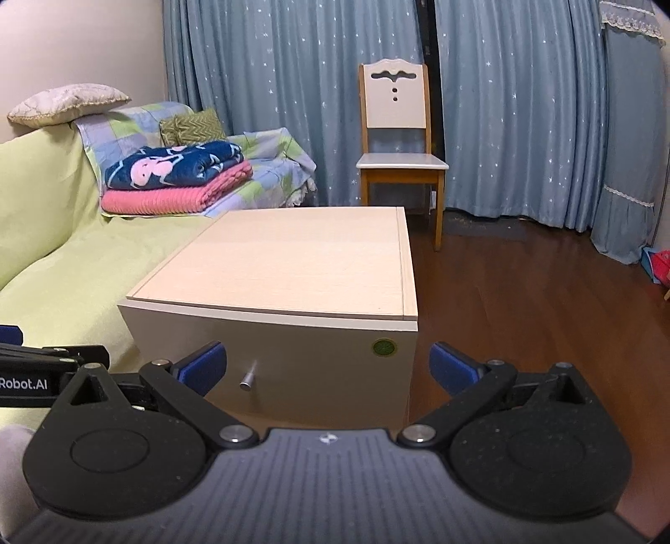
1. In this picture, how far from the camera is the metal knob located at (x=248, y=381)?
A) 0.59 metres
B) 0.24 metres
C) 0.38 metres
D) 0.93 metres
C
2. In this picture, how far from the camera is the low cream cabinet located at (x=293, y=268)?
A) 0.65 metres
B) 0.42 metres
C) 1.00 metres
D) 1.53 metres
B
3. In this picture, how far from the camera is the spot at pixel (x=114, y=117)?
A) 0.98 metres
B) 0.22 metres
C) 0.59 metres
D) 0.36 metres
A
